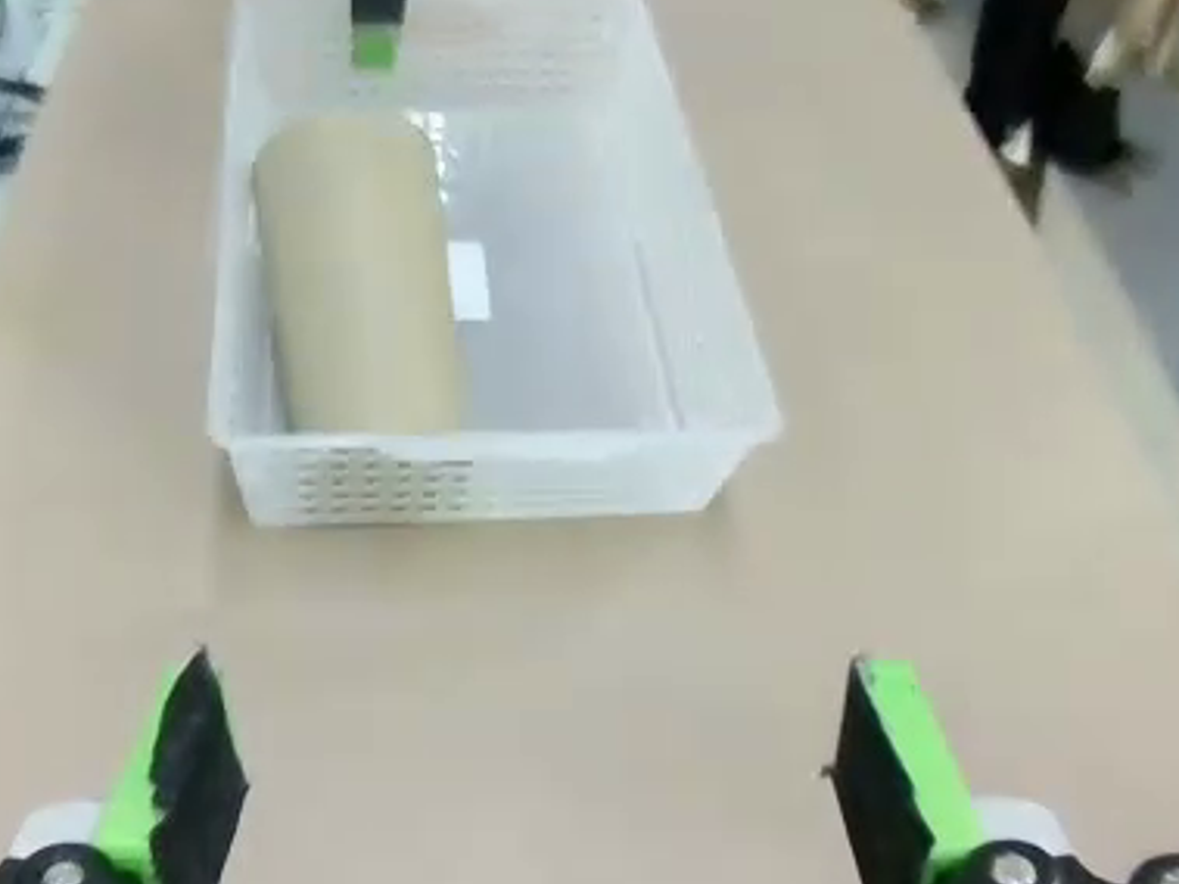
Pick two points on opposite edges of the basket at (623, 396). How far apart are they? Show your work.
Physical size ≈ 20.7 cm
Edge pixels: (222, 255), (726, 255)
Apparent size = 726 − 222 = 504 px
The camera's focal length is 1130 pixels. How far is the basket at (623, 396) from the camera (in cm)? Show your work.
Depth = focal length × physical size ÷ apparent size = 1130 × 20.7 ÷ 504 = 46.4 cm
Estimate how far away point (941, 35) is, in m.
2.443
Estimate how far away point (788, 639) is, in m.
0.438
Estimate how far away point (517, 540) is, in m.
0.455
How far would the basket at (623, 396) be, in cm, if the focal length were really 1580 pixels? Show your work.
Depth = focal length × physical size ÷ apparent size = 1580 × 20.7 ÷ 504 = 64.9 cm
